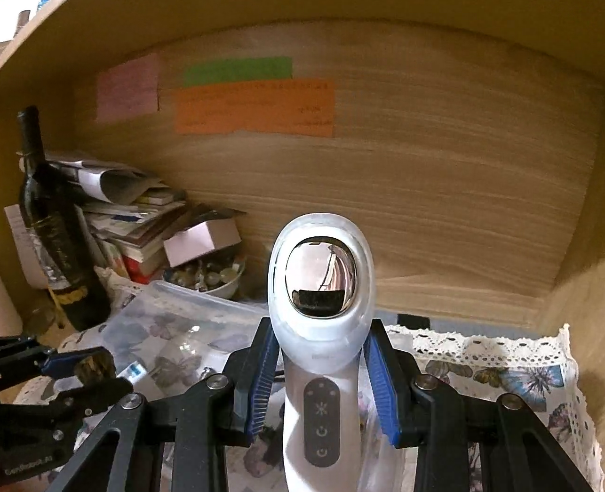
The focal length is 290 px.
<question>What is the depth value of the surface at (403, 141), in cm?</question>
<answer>Depth: 27.5 cm.</answer>
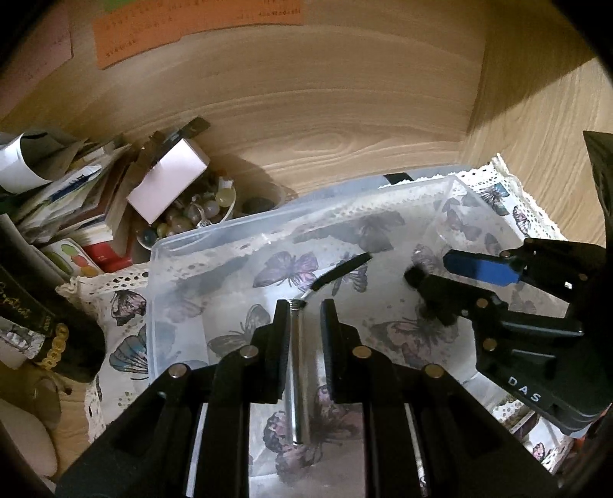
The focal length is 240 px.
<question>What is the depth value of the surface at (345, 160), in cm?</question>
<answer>Depth: 30.2 cm.</answer>
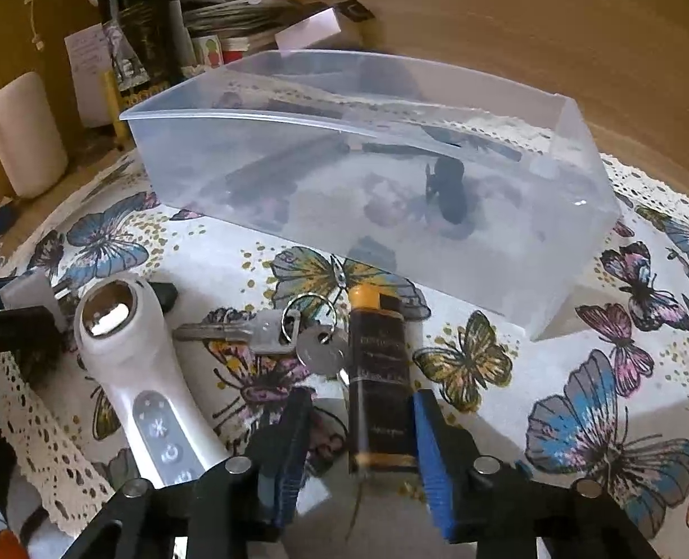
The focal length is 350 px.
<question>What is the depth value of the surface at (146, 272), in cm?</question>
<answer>Depth: 17.6 cm.</answer>
